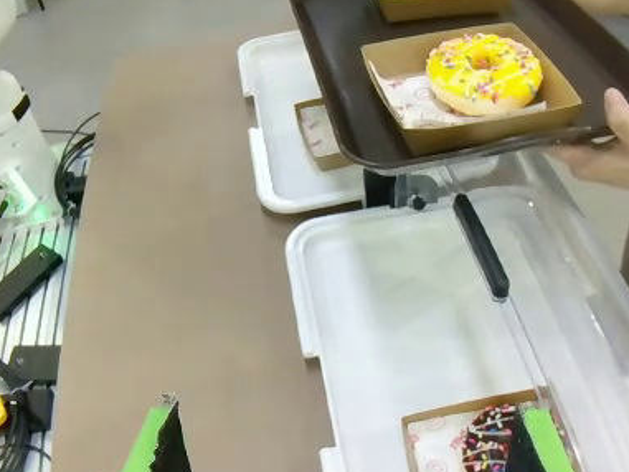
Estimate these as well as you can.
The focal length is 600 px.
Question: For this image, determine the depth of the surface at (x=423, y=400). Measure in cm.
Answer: 52.9 cm or so.

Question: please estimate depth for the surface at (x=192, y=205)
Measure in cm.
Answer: Depth: 76.1 cm.

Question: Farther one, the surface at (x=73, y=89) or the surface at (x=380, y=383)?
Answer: the surface at (x=73, y=89)

